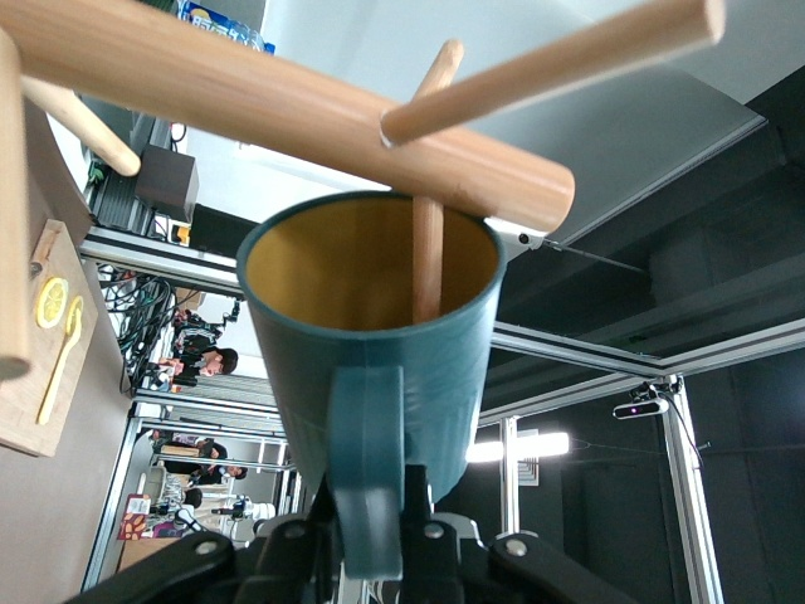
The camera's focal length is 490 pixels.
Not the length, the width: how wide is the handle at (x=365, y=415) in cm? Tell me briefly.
I'd put it at 1.6cm.
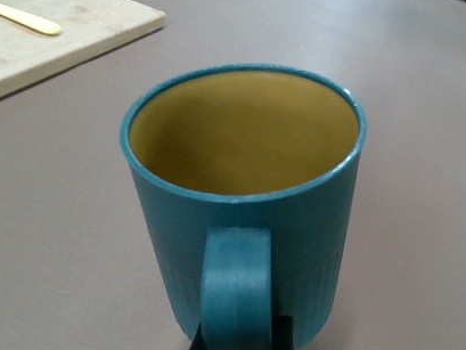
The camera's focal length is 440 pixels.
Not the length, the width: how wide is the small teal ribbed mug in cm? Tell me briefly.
I'd put it at 6.4cm.
